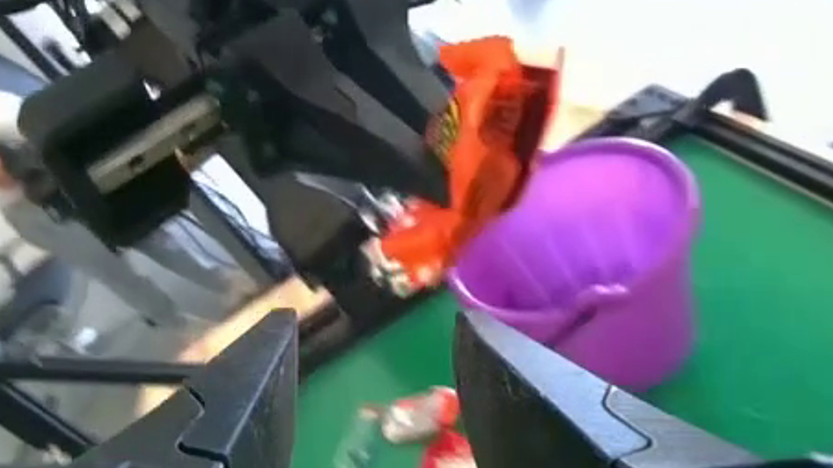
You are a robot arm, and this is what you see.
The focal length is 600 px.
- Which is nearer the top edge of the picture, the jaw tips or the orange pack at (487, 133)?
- the orange pack at (487, 133)
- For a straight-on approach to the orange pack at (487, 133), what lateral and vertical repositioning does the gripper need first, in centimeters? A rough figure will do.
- right: 3 centimetres, up: 3 centimetres
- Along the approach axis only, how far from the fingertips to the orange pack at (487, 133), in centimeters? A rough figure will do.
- approximately 6 centimetres
